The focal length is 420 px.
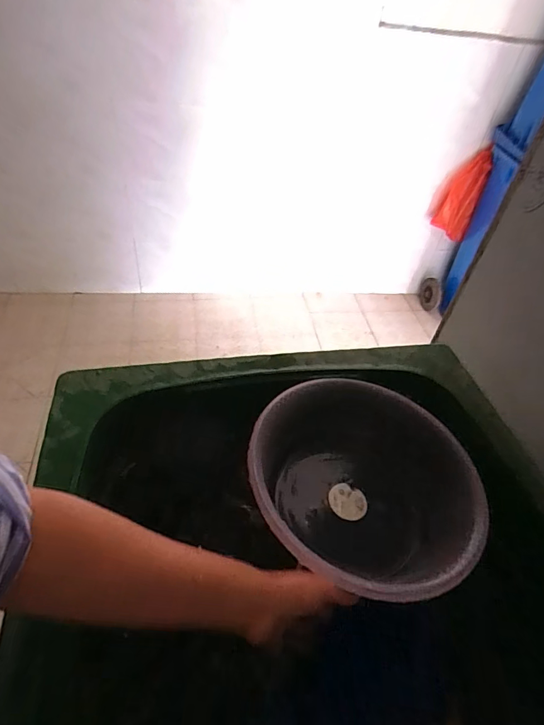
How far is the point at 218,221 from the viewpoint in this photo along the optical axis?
6.863 ft

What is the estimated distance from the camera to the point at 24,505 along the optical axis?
0.279 m

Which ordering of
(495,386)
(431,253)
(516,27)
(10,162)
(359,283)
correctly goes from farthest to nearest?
(359,283), (431,253), (10,162), (516,27), (495,386)

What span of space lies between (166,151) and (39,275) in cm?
93.6

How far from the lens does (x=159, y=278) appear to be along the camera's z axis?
2.218m

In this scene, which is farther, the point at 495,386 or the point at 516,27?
the point at 516,27

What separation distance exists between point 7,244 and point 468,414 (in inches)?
89.74

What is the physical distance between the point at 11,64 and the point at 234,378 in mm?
1880

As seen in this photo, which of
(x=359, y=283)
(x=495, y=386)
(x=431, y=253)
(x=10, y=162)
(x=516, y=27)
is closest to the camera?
(x=495, y=386)

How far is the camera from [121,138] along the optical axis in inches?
71.07

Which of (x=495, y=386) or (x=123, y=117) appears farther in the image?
(x=123, y=117)

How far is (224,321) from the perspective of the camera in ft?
7.485

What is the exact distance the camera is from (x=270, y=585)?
37.4 cm

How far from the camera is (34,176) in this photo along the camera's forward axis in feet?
6.285

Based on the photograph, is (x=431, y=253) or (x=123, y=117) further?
(x=431, y=253)

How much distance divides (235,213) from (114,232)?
602 millimetres

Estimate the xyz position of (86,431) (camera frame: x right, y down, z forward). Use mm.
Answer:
(-210, 78, 476)

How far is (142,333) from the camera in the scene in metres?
2.183

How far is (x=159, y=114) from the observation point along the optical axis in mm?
1737

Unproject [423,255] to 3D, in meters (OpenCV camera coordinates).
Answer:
(0.791, -0.559, 2.187)

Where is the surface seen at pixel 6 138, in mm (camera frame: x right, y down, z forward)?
(-1136, -957, 1795)

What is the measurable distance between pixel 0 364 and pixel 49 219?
28.97 inches

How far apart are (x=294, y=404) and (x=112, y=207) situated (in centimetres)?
181.7
